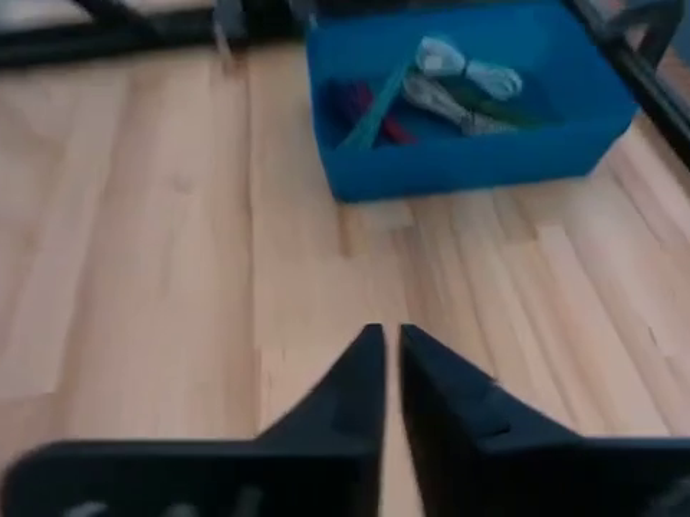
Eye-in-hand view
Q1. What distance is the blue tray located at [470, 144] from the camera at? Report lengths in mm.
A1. 359 millimetres

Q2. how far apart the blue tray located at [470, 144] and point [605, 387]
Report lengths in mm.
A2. 198 millimetres

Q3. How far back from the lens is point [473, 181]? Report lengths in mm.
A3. 399 millimetres

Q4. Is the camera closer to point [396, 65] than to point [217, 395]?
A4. No

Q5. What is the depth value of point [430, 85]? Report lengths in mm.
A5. 460 millimetres

